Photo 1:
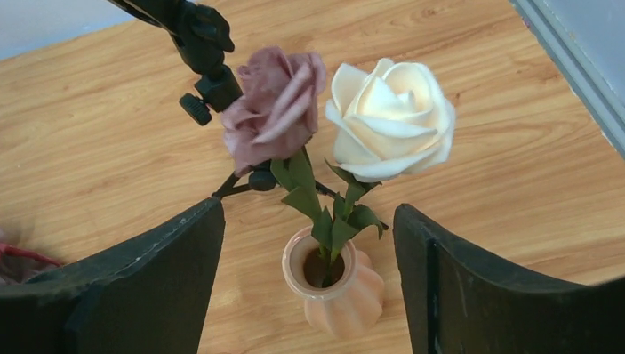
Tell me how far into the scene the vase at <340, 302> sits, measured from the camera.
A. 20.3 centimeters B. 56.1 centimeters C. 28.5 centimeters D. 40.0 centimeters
A
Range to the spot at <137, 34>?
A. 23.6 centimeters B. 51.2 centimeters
B
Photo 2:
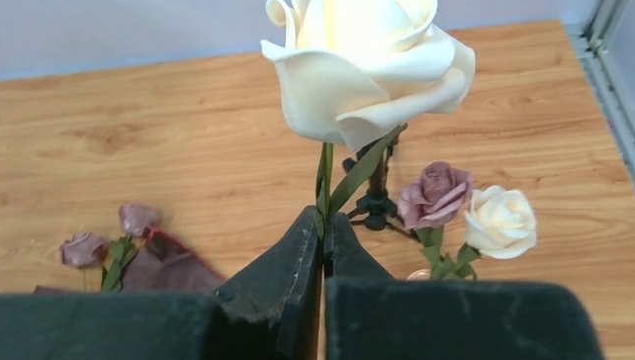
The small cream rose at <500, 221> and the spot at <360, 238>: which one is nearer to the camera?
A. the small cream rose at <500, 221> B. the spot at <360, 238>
A
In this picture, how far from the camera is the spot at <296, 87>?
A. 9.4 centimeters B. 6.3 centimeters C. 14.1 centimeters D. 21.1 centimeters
A
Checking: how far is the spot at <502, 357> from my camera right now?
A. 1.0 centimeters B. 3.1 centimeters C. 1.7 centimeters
B
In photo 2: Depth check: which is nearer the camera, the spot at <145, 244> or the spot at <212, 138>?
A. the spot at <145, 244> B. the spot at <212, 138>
A
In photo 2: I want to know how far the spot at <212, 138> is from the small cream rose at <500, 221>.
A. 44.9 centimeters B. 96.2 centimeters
A
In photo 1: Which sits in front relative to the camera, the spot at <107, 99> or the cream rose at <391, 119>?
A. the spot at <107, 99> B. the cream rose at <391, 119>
B
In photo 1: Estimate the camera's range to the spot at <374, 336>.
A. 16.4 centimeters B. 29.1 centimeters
B
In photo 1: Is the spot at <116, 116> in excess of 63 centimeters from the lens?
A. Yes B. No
B
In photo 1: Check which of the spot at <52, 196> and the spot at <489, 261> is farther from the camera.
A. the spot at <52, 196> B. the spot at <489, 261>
A
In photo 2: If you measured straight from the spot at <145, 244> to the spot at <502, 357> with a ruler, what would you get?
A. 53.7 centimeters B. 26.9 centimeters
A
